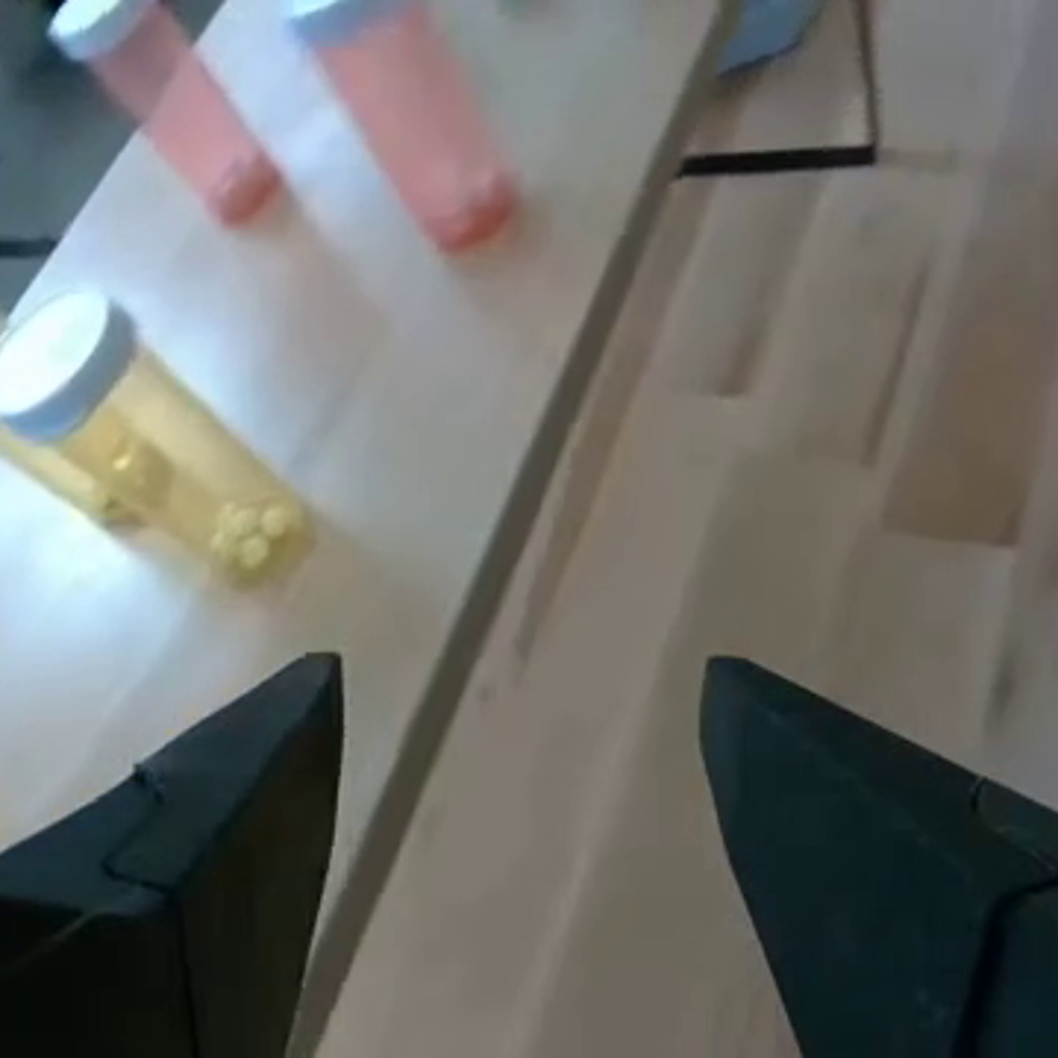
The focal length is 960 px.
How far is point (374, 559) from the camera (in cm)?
17.9
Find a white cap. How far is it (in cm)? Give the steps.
Pixel: (57, 362)
Edges: (9, 426), (106, 296)
Size in the image = √((106 - 9)² + (426 - 296)²) = 162 px
Physical size ≈ 2.5 cm
Depth = focal length · physical size / size in the image = 960 · 2.5 / 162 = 14.8 cm
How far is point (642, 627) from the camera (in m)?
0.309
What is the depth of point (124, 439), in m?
0.155
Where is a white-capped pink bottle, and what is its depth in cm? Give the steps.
Pixel: (174, 101)
Edges: (143, 123), (204, 65)
Size in the image = √((204 - 143)² + (123 - 65)²) = 84 px
Physical size ≈ 2.1 cm
Depth = focal length · physical size / size in the image = 960 · 2.1 / 84 = 24.0 cm
